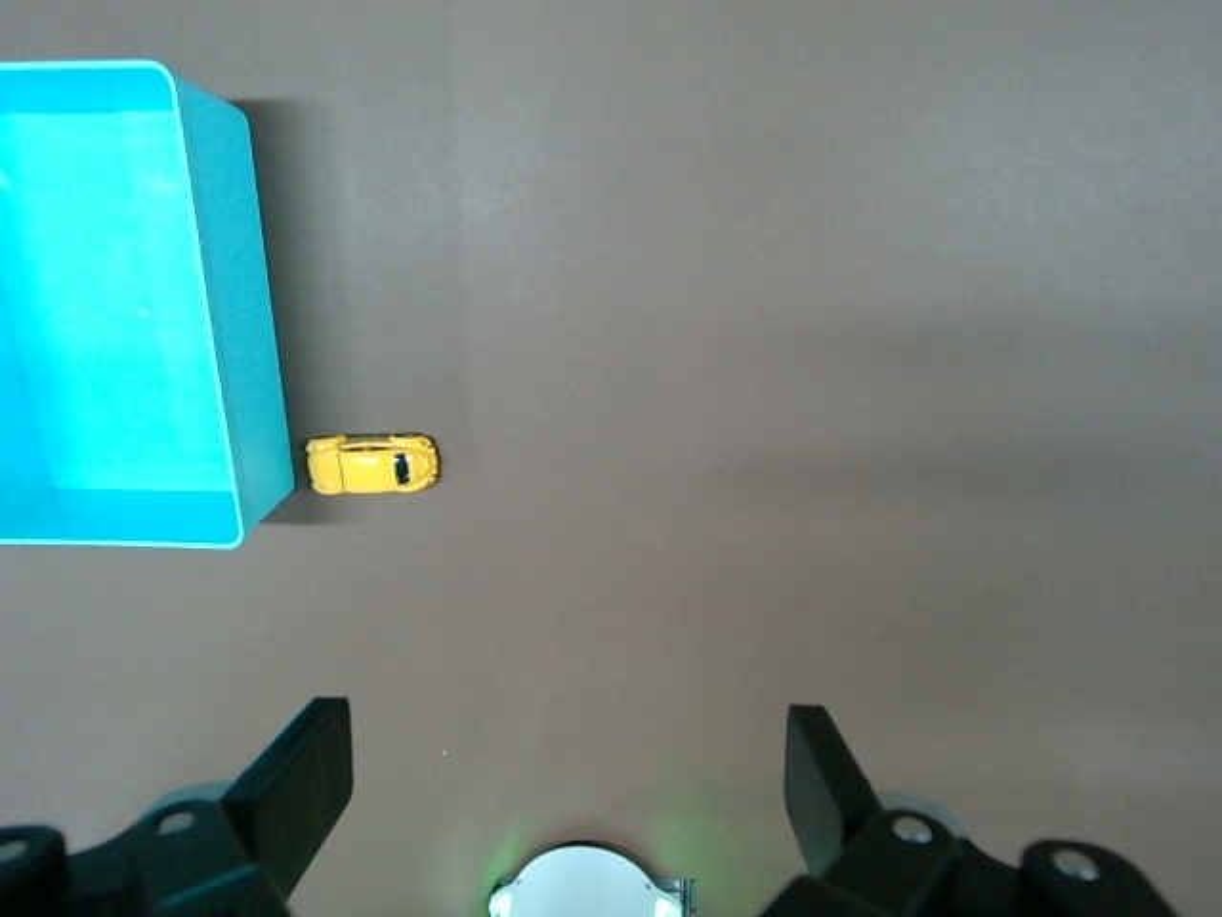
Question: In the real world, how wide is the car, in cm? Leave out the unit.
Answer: 4.6

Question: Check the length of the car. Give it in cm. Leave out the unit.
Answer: 10.7

